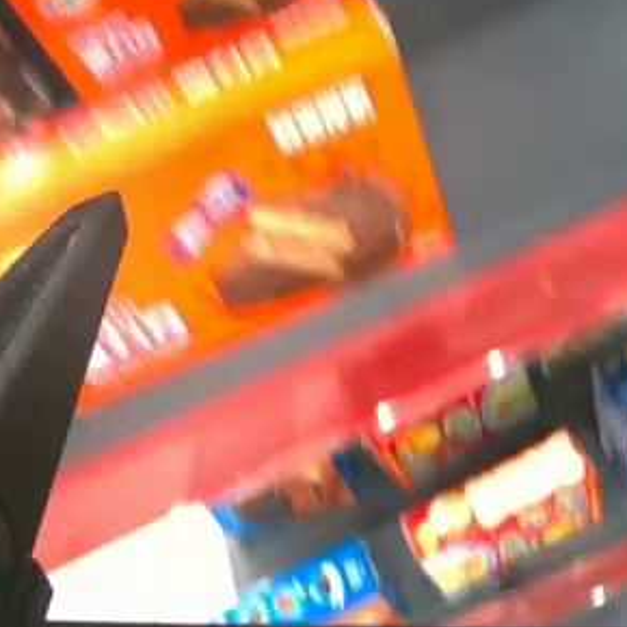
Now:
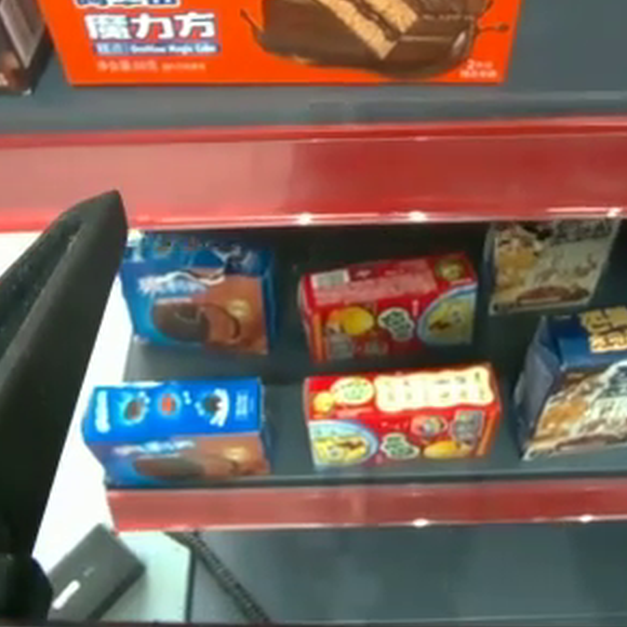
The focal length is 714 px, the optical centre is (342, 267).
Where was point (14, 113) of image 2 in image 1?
hidden
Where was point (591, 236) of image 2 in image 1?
hidden
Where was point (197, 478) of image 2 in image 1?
out of view
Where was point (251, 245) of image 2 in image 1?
hidden
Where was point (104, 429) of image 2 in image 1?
out of view
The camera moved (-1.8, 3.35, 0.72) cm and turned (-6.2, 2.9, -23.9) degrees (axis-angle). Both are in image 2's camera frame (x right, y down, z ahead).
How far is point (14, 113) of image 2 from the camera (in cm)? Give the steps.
In image 1: hidden, so can't triangulate
Depth ≈ 19.1 cm
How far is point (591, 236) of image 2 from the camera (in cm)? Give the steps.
In image 1: hidden, so can't triangulate
Depth ≈ 45.1 cm
